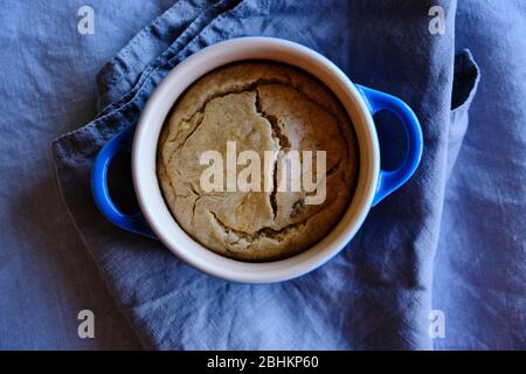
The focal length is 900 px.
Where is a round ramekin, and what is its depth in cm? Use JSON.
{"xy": [167, 98], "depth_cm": 38.0}
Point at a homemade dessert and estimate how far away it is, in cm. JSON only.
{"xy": [271, 140], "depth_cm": 38.0}
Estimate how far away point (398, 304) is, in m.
0.404
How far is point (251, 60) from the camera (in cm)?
38.6
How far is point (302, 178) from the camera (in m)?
0.381
